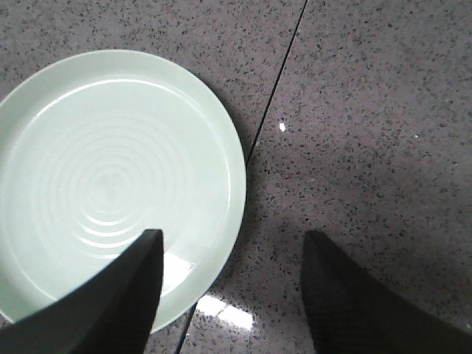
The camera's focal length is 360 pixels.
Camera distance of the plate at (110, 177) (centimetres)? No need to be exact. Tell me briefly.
Somewhere near 24 centimetres.
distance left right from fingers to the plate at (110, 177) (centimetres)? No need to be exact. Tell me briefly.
Close to 8 centimetres to the left.
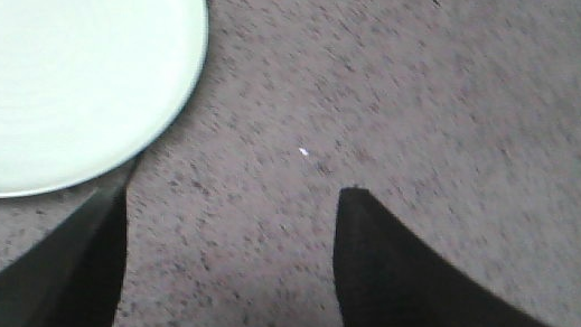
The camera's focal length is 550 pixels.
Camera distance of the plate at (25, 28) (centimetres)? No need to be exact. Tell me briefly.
Somewhere near 27 centimetres.
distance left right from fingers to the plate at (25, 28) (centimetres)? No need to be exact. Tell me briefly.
Close to 10 centimetres to the left.
